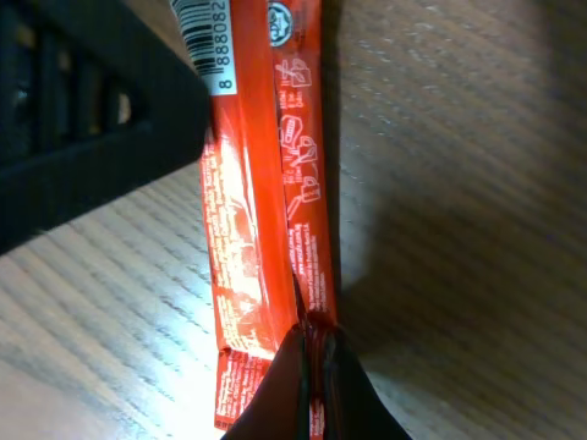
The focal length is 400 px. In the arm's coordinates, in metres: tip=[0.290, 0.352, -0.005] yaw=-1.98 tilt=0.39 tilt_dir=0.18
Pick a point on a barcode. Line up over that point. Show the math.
Barcode: pixel (215, 31)
Where the gripper would land: (311, 355)
Offset right in the picture: about -0.017 m
Offset up in the picture: about 0.073 m
Picture right, in the arm's axes = (cos(yaw), sin(yaw)) = (cos(-1.98), sin(-1.98)) = (-0.398, -0.917)
Picture up, in the arm's axes = (-sin(yaw), cos(yaw)) = (0.917, -0.398)
Move = offset right * picture right + offset up * picture up = -0.017 * (-0.398, -0.917) + 0.073 * (0.917, -0.398) = (0.074, -0.013) m
Target = tip + move = (0.290, 0.352) + (0.074, -0.013) = (0.364, 0.339) m
Distance to move = sqrt(0.074^2 + (-0.013)^2) = 0.075 m
Lined up before moving (within 0.02 m)? 0.075 >= 0.02, so no
